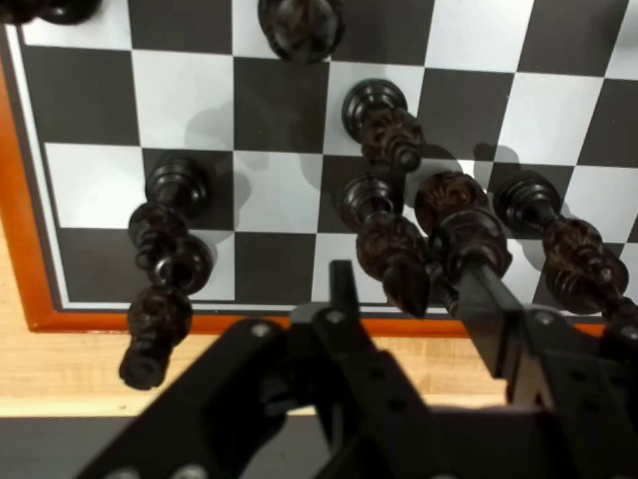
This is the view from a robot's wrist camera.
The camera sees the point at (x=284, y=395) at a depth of 4.6 inches.
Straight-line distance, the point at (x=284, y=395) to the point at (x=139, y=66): 5.9 inches.
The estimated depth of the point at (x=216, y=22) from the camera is 7.5 inches.
